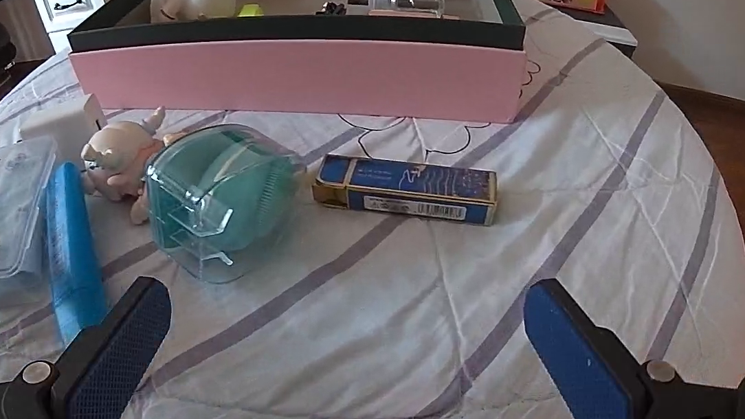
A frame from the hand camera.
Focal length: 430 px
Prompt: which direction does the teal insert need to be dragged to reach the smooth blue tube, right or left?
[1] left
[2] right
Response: 1

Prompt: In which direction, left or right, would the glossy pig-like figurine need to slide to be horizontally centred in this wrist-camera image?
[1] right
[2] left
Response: 1

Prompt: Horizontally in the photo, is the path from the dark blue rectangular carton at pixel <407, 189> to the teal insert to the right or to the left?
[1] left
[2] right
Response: 1

